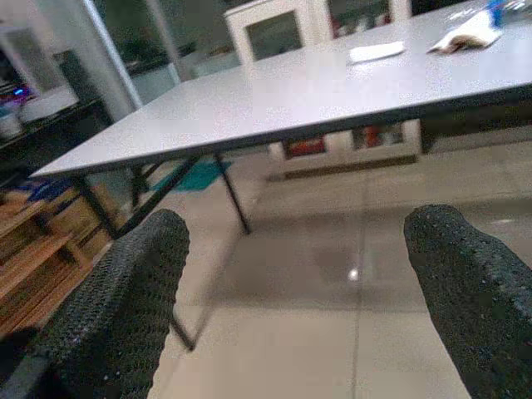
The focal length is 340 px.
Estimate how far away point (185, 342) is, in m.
1.021
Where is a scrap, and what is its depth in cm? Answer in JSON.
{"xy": [376, 52], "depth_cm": 66.3}
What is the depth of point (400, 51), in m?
0.646
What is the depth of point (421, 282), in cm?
9.4
